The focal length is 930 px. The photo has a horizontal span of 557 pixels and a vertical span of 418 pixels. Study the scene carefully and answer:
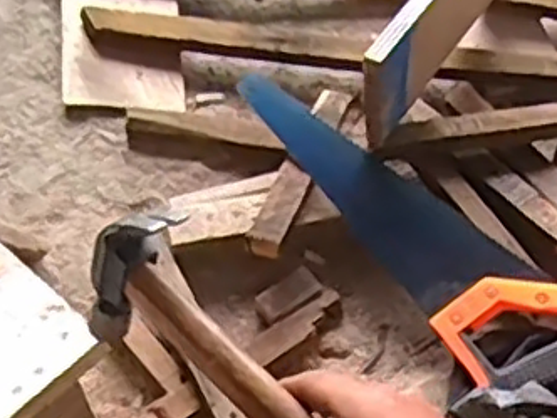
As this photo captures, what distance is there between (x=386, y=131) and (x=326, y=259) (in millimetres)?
138

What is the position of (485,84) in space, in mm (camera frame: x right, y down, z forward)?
(217, -130, 975)

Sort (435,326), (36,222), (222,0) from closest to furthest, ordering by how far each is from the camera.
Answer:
1. (435,326)
2. (36,222)
3. (222,0)

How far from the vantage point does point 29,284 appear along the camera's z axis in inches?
22.97

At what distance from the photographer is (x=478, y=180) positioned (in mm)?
883

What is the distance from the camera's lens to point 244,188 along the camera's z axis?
926 millimetres

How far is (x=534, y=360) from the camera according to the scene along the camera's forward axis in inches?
30.36

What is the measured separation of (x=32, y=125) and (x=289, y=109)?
0.936ft

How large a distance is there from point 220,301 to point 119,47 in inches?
13.09

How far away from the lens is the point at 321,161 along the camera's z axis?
869mm

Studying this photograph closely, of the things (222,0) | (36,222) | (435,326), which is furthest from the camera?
(222,0)

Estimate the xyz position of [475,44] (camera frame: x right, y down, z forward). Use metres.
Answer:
(0.212, -0.177, 1.001)

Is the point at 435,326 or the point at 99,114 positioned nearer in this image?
the point at 435,326

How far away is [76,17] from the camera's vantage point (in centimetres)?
105.4

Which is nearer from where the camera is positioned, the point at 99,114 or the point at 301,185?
the point at 301,185

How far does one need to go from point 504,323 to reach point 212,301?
10.55 inches

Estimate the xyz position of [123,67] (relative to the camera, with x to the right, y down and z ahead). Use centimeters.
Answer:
(-16.9, -15.3, 102.0)

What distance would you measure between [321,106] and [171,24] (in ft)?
0.63

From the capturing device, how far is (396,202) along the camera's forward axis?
2.808ft

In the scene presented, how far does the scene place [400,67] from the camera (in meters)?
0.84

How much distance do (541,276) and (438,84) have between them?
0.26 m

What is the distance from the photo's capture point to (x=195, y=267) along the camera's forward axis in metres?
0.87

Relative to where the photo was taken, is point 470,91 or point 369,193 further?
point 470,91
